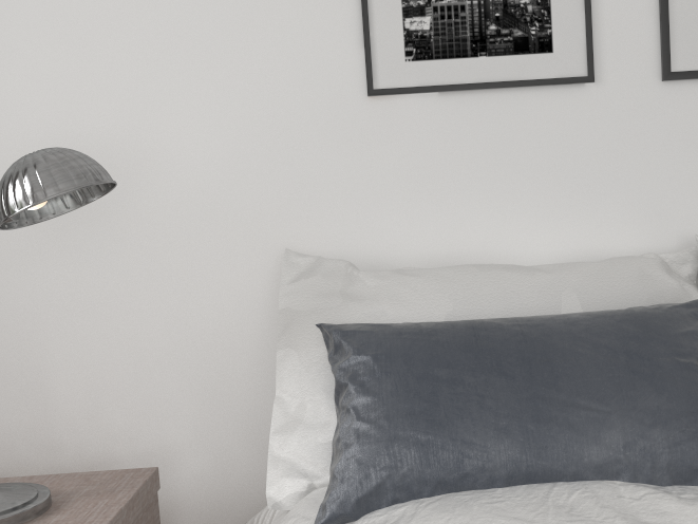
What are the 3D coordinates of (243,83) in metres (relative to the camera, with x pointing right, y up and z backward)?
(-0.25, 0.42, -2.27)

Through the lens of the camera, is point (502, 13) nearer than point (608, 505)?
No

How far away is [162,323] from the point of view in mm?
2320

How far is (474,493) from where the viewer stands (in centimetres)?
160

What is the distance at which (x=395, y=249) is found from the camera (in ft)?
7.49

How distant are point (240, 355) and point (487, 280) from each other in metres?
0.67

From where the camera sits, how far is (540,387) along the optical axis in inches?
66.1

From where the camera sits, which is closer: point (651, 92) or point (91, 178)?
point (91, 178)

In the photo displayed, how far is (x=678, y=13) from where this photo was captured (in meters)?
2.21

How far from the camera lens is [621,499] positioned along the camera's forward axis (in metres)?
1.54

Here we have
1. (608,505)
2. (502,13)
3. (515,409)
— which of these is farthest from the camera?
(502,13)

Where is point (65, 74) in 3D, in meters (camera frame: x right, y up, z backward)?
(-0.67, 0.44, -2.29)

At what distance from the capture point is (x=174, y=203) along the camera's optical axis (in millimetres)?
2300

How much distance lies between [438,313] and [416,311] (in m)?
0.05

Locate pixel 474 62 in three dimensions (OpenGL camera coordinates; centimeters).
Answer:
(30, 48, -224)

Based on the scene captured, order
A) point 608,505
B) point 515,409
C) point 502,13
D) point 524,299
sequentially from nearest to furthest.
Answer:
point 608,505 < point 515,409 < point 524,299 < point 502,13

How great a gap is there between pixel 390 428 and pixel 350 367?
194mm

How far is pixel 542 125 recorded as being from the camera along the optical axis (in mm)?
2246

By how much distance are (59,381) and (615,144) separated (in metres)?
1.47

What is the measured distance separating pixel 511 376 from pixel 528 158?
0.73m

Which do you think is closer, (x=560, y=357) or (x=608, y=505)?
(x=608, y=505)

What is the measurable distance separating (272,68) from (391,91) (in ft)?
0.94

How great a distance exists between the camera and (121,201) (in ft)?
7.56
